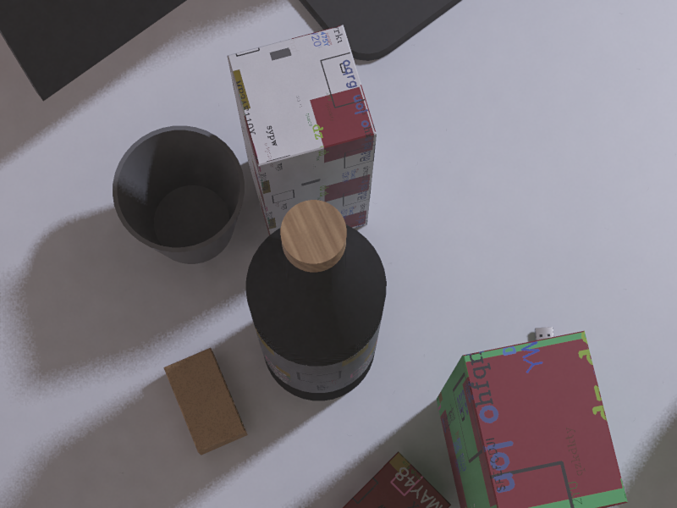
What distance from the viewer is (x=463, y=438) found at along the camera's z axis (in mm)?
773

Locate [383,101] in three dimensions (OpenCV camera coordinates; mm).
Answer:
(32, -108, 930)

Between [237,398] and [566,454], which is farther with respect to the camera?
[237,398]

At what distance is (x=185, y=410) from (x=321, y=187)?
0.179m

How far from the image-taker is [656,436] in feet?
2.871

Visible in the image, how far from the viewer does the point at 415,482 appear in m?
0.830

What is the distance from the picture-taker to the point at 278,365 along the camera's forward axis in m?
0.779

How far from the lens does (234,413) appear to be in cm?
85.4

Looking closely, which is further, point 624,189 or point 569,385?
point 624,189

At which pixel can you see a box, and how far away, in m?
(305,125), 0.722 m

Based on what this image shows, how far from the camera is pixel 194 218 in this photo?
2.969 ft

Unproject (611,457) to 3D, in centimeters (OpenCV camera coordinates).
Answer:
(14.4, 10.7, 69.2)

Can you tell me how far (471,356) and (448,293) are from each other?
0.640 feet

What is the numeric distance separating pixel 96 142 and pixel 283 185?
21.2 cm

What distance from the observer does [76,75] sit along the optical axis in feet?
2.721

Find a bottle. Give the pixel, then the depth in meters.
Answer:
(316, 302), 0.659 meters

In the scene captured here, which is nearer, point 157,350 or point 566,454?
point 566,454

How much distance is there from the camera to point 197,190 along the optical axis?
2.984ft

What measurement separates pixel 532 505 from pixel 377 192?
0.971ft
